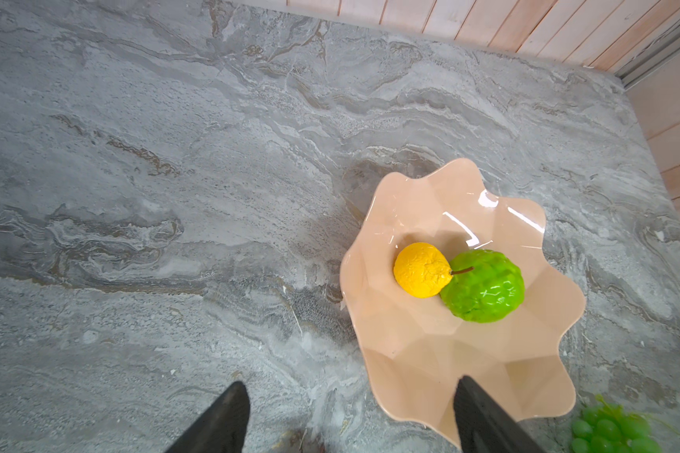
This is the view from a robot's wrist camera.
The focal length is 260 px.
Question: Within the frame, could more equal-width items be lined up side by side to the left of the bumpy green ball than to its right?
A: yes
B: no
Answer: A

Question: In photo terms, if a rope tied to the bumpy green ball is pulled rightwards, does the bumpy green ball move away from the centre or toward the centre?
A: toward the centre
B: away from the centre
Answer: B

